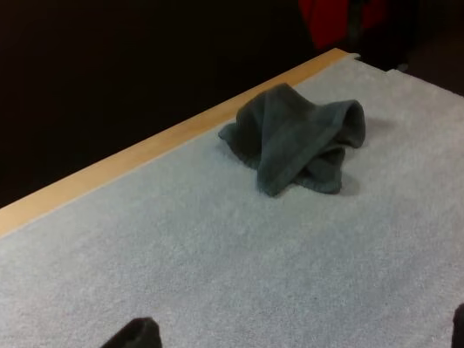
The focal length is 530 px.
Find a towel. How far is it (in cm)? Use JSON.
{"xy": [290, 139], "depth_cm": 68.3}
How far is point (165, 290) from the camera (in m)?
0.548
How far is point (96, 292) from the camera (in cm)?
55.5
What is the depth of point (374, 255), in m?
0.557
